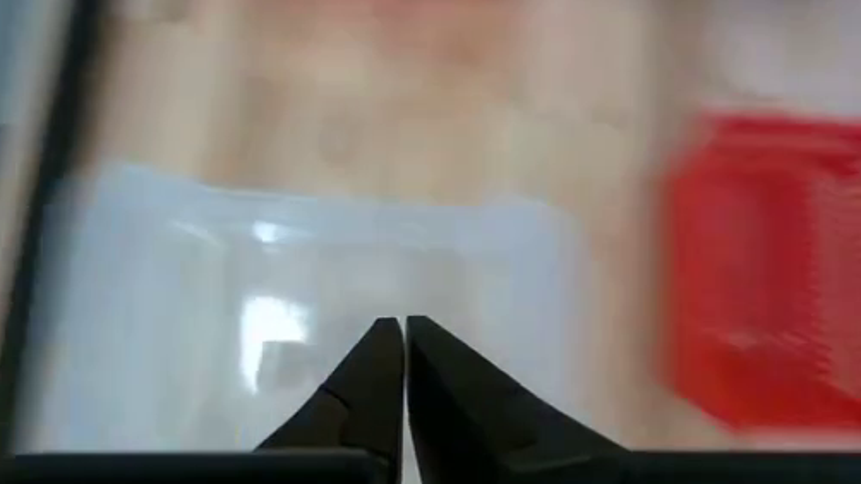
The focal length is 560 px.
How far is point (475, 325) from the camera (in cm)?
31.0
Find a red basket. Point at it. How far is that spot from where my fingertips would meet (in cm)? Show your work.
Where the fingertips would meet: at (401, 343), depth ≈ 11.0 cm
Red basket: at (781, 194), depth ≈ 32.0 cm
Ahead = object depth - fingertip depth = 32.0 - 11.0 = 21.0 cm
Right of the fingertips ≈ 24.1 cm
Down from the fingertips ≈ -4.9 cm
Straight-line distance = √(ahead² + right² + down²) = √(21.0² + 24.1² + (-4.9)²) = 32.3 cm
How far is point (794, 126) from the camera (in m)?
0.28
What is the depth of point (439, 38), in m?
0.33
